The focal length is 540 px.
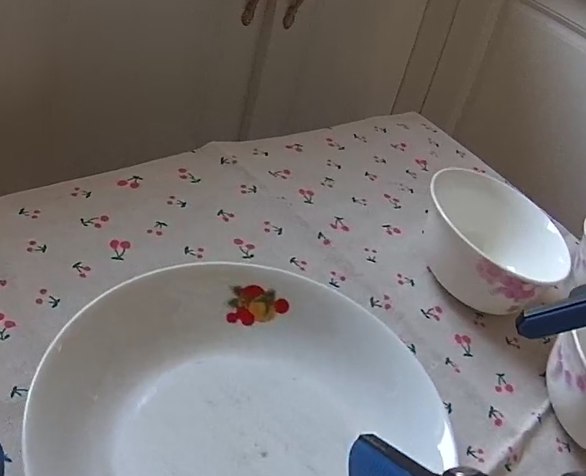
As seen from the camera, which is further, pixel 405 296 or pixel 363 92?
pixel 363 92

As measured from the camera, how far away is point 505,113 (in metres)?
0.854

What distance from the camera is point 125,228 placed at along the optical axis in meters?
0.308

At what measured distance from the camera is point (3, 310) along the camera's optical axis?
234mm

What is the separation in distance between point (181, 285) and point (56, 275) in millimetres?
74

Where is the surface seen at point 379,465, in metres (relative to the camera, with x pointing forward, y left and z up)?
(0.130, -0.025, -0.058)

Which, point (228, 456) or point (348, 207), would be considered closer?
point (228, 456)

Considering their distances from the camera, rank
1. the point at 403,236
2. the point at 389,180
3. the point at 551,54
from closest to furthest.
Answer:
the point at 403,236 < the point at 389,180 < the point at 551,54

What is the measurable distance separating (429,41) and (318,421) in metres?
0.840

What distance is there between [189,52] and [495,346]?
0.487 meters

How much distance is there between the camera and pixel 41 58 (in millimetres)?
487

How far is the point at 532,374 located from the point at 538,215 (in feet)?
0.378

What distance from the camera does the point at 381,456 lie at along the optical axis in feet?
0.428

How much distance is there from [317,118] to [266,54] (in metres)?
0.189

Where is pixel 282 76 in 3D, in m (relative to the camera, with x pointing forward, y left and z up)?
(0.755, 0.008, 0.234)

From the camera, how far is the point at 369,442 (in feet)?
0.459

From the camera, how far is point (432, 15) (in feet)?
2.910

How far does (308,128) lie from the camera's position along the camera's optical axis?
2.866 feet

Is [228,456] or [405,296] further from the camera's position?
[405,296]

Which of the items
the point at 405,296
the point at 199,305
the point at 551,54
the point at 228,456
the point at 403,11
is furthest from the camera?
the point at 403,11

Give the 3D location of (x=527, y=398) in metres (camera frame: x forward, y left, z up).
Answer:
(0.290, -0.145, -0.089)

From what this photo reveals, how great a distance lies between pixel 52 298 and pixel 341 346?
14.7 centimetres

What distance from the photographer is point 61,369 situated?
193 millimetres
